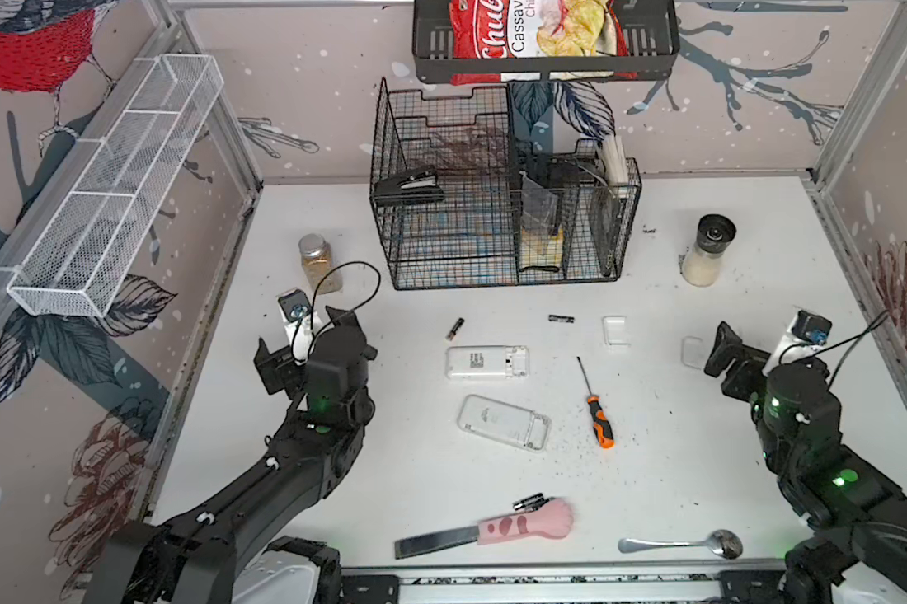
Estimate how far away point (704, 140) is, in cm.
121.7
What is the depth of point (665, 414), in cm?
91.1
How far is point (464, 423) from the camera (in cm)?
89.3
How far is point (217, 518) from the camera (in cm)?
48.2
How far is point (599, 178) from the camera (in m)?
0.960
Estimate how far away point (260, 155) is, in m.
1.229
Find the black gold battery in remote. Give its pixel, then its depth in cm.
(533, 503), 82.2 cm
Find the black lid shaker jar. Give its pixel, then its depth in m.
(714, 233), 0.992 m
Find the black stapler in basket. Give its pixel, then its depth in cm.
(410, 188), 91.1 cm
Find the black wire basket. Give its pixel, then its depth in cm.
(450, 200), 88.7 cm
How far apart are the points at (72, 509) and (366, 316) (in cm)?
45.9
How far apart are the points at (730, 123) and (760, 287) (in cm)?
33.9
